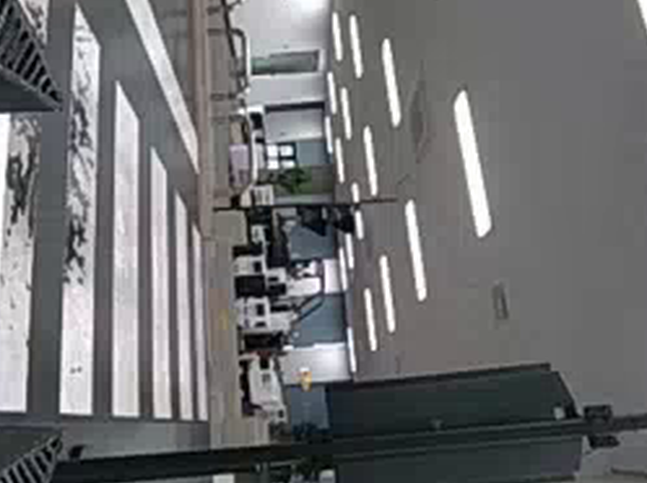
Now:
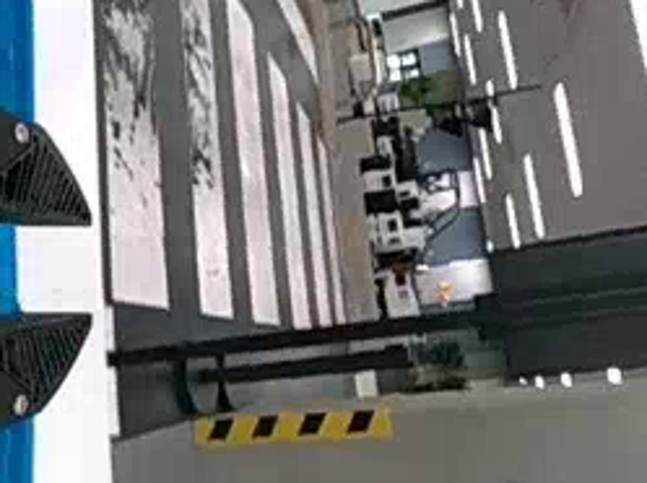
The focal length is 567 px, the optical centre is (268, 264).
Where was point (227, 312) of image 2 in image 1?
[86, 409]
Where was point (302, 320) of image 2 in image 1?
[163, 411]
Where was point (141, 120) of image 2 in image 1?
[18, 224]
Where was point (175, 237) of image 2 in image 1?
[41, 336]
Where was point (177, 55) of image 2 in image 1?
[62, 157]
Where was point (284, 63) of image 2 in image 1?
[166, 155]
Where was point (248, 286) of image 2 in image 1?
[110, 380]
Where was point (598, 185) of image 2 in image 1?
[436, 295]
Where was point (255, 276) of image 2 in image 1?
[119, 369]
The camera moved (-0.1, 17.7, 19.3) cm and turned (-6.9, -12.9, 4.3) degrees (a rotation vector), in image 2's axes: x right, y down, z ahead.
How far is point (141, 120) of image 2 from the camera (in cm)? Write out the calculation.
In image 1: (18, 224)
Lens distortion: small
Without the rotation = (18, 224) rotated by (6.9, 12.9, -4.3) degrees = (152, 173)
Disparity in y = 173 − 120 = 53 px
Pixels from centre = 173 − 264 = -91 px
Depth = (focal length × move down − pixels from centre × move ahead) ÷ disparity = (567 × 17.7 − (-91) × 19.3) ÷ 53 = (10035.9 − (-1756.3)) ÷ 53 = 11792.2 ÷ 53 = 222.5 cm
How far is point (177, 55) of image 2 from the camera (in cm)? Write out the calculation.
In image 1: (62, 157)
Lens distortion: small
Without the rotation = (62, 157) rotated by (6.9, 12.9, -4.3) degrees = (184, 103)
Disparity in y = 103 − 55 = 48 px
Pixels from centre = 103 − 264 = -161 px
Depth = (focal length × move down − pixels from centre × move ahead) ÷ disparity = (567 × 17.7 − (-161) × 19.3) ÷ 48 = (10035.9 − (-3107.3)) ÷ 48 = 13143.2 ÷ 48 = 273.8 cm
